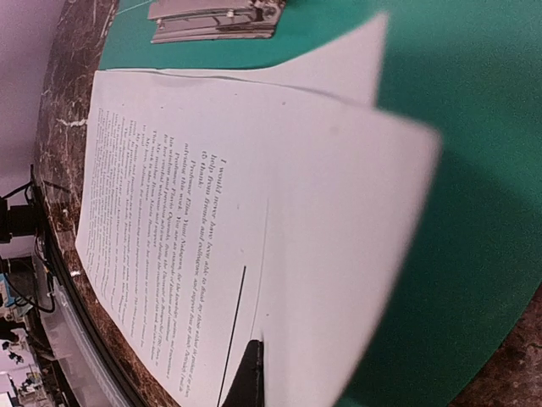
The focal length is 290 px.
For this image, determine the depth of the surface at (399, 135). Roughly is fine. 8 centimeters
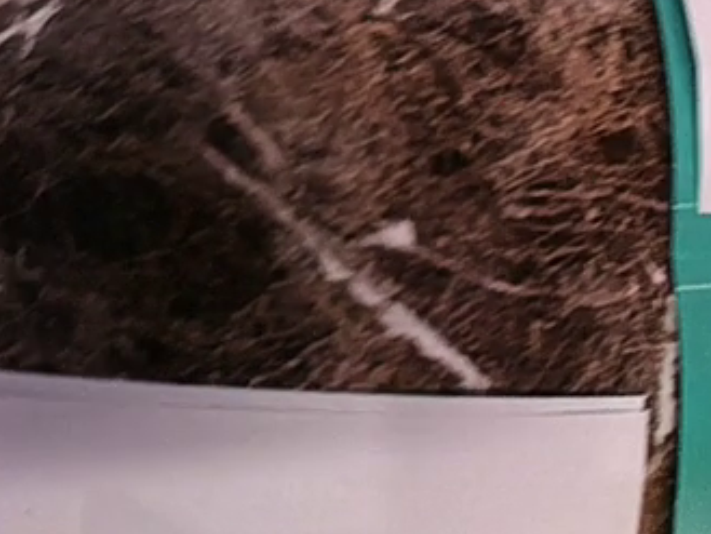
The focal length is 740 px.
For this image, determine the depth of the surface at (433, 256). Roughly is fine. 17 centimeters
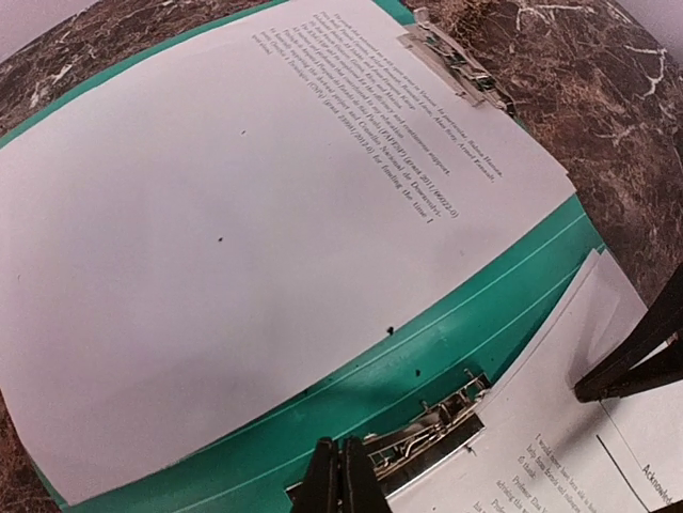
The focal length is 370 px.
For this image, determine the depth of the surface at (104, 249). Roughly is fine. 15 centimeters
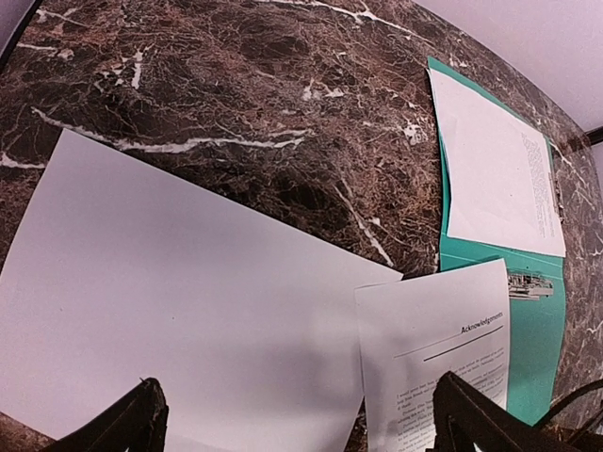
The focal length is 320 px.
For this image, determine the depth of the surface at (529, 211). Roughly is fine. 37 centimeters
